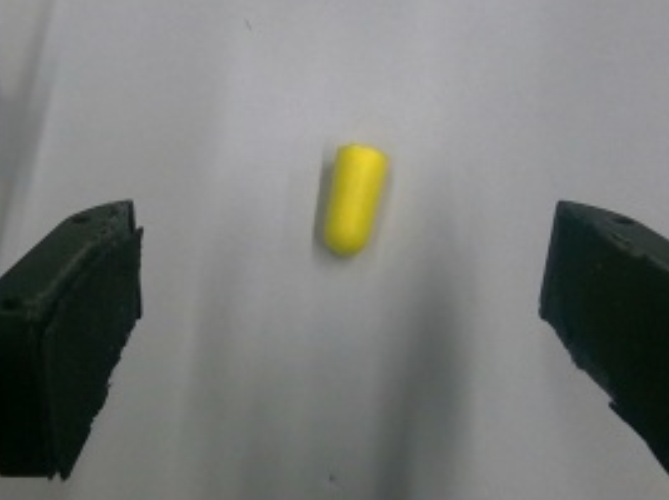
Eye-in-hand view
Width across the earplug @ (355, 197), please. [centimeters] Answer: 1.2
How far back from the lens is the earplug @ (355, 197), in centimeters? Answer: 12.5
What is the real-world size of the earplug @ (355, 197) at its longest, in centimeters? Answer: 2.6
